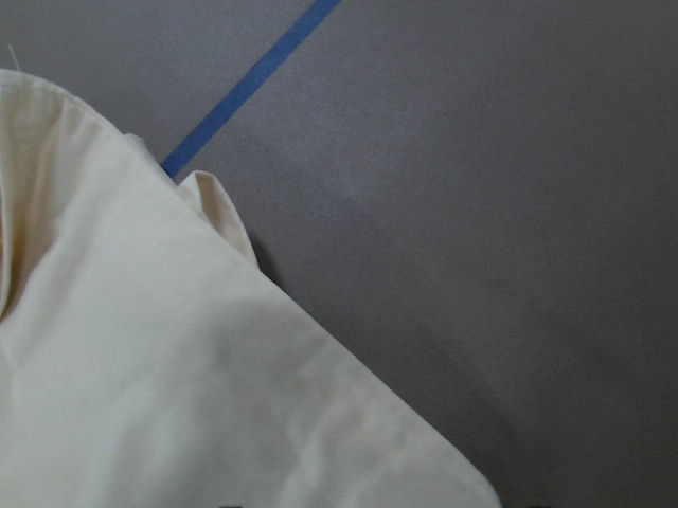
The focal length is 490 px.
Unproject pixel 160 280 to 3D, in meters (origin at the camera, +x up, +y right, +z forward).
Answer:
(-0.011, -0.069, 0.187)

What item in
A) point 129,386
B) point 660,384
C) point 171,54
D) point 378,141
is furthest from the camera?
point 171,54

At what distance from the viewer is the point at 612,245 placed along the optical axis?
0.573ft

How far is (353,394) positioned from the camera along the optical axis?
17.4 centimetres

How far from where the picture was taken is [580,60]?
0.194 m

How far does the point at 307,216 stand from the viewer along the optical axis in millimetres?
204

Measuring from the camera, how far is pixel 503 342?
0.574 feet

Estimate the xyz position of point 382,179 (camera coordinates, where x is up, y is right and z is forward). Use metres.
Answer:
(0.030, 0.017, 0.201)

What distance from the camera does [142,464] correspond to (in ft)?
0.573

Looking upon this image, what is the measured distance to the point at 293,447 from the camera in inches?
6.78

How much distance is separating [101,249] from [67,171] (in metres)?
0.038

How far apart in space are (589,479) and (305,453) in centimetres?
9.4

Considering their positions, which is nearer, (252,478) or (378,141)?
(252,478)

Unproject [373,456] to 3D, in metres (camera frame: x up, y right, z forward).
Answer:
(-0.070, 0.011, 0.167)

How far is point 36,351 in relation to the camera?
0.199 m

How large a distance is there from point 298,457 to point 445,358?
0.206 ft

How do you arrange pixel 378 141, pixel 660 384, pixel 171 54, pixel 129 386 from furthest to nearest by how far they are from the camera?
pixel 171 54 → pixel 378 141 → pixel 129 386 → pixel 660 384

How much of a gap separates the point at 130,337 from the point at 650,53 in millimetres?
228

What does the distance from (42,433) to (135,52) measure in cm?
18.2

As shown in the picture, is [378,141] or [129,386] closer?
[129,386]

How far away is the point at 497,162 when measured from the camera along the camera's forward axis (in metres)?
0.192

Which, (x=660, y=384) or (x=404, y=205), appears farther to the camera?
(x=404, y=205)

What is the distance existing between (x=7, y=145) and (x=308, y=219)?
129 millimetres
